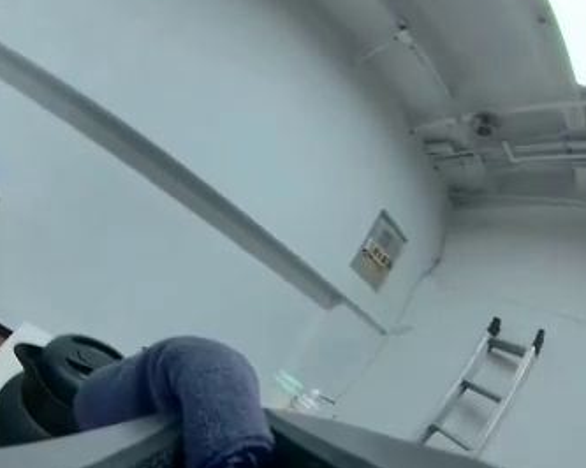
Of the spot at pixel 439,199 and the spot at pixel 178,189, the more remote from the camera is the spot at pixel 439,199.
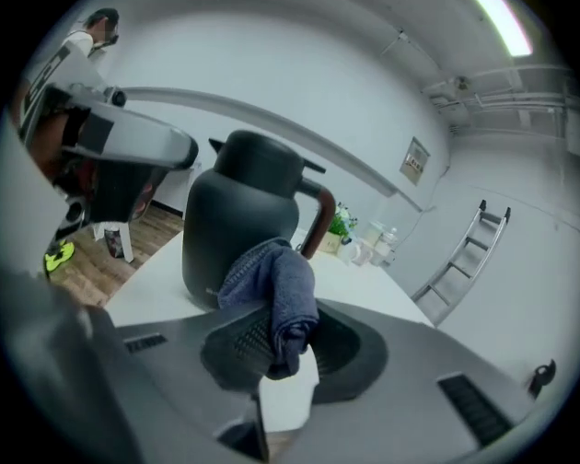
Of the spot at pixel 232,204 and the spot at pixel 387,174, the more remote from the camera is the spot at pixel 387,174.
